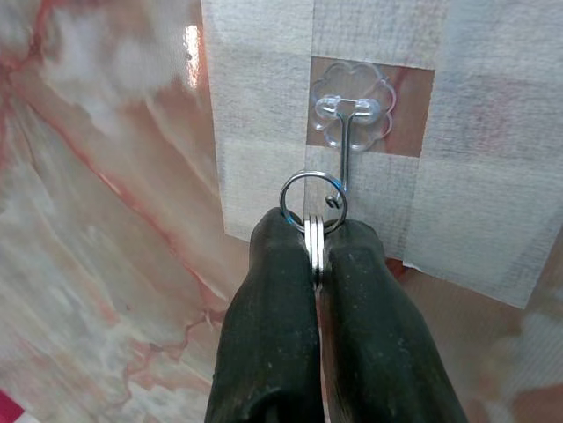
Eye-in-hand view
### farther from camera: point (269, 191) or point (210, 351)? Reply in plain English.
In this photo, of point (269, 191) and point (210, 351), the more distant one is point (210, 351).

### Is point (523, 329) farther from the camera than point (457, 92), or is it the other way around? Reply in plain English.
In terms of distance to the camera, between point (523, 329) and point (457, 92) the larger belongs to point (523, 329).

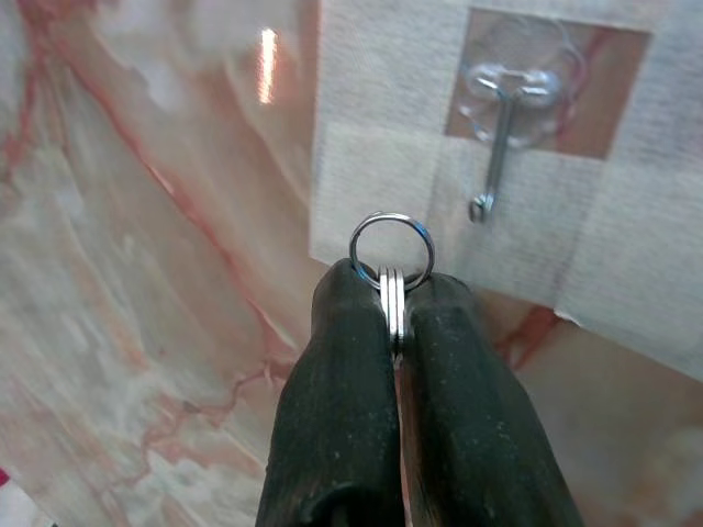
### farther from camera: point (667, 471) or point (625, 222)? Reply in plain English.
In this photo, of point (667, 471) and point (625, 222), the more distant one is point (667, 471).

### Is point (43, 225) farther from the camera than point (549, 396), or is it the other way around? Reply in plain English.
In terms of distance to the camera, between point (43, 225) and point (549, 396) the larger belongs to point (43, 225).

